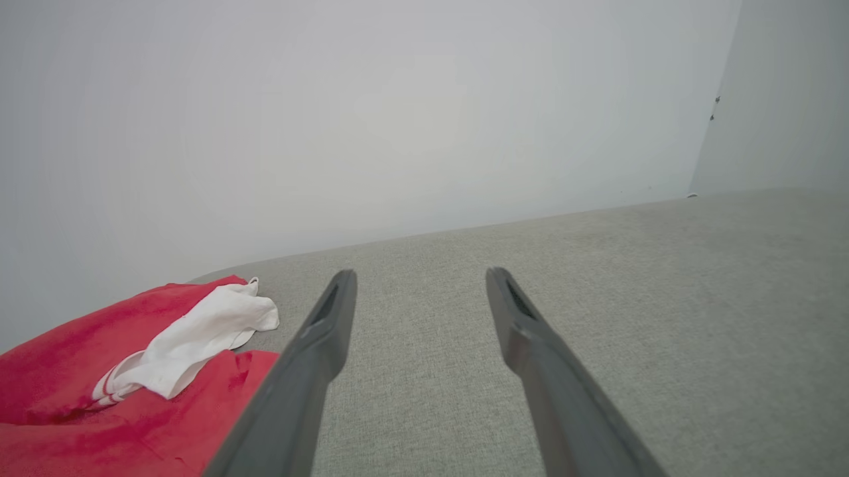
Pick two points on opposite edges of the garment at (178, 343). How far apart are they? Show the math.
Physical span ≈ 4.5 cm
Opposite edges: (168, 327), (198, 372)
Apparent span = √((198 − 168)² + (372 − 327)²) = 54 px
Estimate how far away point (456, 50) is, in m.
0.510
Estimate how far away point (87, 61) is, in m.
0.432
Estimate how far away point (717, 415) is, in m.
0.198
